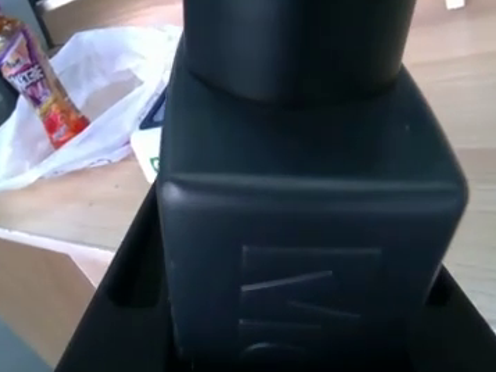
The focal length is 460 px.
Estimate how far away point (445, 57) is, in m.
0.416
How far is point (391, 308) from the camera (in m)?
0.065
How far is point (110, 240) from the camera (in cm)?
42.1
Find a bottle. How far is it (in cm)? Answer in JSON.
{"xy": [14, 49], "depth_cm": 58.7}
